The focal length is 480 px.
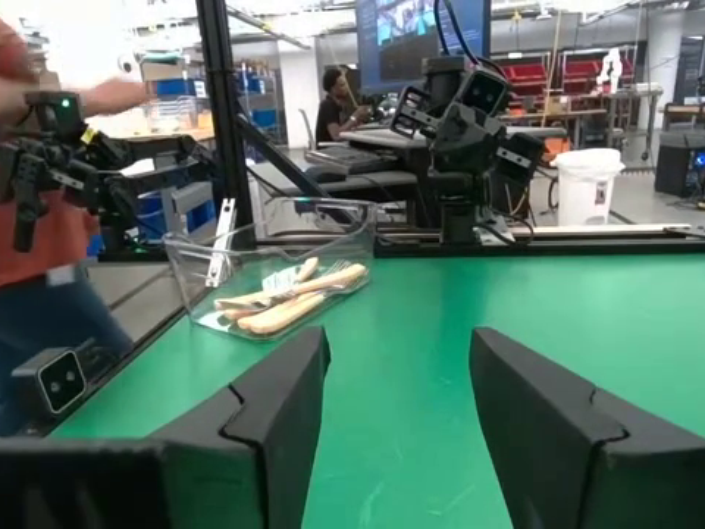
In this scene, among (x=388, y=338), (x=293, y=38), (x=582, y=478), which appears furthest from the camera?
(x=293, y=38)

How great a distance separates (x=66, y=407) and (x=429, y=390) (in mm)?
316

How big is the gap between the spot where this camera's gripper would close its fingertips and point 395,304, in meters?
0.48

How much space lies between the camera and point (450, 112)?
552 millimetres

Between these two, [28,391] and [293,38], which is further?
[293,38]

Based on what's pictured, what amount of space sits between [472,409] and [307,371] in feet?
1.08

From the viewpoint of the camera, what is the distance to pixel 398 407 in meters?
0.38

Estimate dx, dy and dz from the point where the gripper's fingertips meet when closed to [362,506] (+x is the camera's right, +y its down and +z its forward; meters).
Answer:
(-0.004, 0.128, 0.180)

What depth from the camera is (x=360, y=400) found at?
1.291 feet

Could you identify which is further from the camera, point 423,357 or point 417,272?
point 417,272

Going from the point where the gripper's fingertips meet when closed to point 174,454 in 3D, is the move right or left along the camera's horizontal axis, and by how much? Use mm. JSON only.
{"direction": "left", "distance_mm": 24}

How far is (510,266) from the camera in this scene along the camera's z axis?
27.30 inches

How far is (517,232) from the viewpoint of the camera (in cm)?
78.9

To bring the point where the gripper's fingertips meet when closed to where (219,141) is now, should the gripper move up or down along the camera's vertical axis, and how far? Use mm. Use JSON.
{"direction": "up", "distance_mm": 208}

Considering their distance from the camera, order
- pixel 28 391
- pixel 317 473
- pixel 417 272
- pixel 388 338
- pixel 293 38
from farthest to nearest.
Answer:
1. pixel 293 38
2. pixel 417 272
3. pixel 388 338
4. pixel 28 391
5. pixel 317 473

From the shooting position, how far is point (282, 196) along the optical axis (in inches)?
33.35

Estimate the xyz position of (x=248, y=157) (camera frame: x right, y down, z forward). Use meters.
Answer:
(-0.178, -0.183, 0.822)

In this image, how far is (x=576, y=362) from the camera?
0.44 meters

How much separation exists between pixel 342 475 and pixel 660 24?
553.6 centimetres

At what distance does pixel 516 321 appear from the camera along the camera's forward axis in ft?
1.73

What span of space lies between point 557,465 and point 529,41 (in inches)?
201.78

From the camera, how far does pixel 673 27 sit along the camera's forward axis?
4398mm

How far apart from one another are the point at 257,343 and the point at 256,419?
46.3cm

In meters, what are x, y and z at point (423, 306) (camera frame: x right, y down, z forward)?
(0.086, 0.051, 0.581)

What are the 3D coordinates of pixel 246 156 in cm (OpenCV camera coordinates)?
(-17.5, -17.7, 78.4)

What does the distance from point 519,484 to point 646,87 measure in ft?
17.87

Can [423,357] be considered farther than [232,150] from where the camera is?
No
